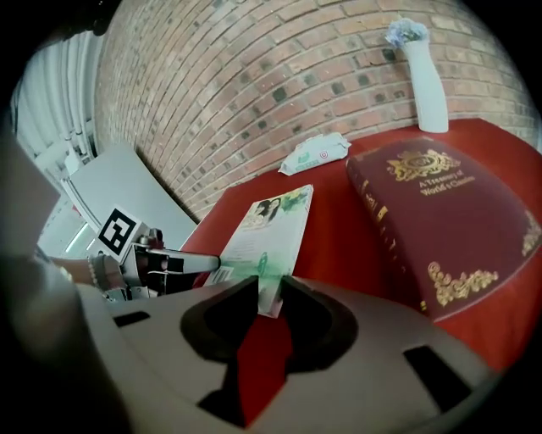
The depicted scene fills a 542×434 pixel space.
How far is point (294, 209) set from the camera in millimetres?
205

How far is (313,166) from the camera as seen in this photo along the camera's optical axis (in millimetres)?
319

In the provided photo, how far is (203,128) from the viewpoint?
46.7cm

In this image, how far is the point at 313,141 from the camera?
31.4cm

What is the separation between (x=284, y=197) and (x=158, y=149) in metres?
0.924

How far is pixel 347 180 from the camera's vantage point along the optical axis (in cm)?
21.1

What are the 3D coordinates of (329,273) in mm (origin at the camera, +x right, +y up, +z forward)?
(61, -60, 119)

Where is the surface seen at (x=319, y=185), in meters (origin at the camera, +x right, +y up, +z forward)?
(0.102, 0.062, 0.248)

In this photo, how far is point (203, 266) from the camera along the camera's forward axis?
0.563 ft

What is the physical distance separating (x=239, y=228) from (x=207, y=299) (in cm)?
19.7

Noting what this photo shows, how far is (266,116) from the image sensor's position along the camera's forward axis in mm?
382

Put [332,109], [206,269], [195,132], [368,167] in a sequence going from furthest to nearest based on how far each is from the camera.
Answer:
1. [195,132]
2. [332,109]
3. [206,269]
4. [368,167]

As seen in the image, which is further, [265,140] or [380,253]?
[265,140]

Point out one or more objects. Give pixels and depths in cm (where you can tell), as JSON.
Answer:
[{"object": "hardcover", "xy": [445, 221]}, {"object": "paperback", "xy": [271, 225], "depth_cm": 20.5}]

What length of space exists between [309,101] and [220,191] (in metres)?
0.620

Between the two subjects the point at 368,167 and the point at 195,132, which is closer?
the point at 368,167

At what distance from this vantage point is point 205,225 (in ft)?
1.447

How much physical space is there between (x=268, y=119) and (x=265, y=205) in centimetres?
33.7
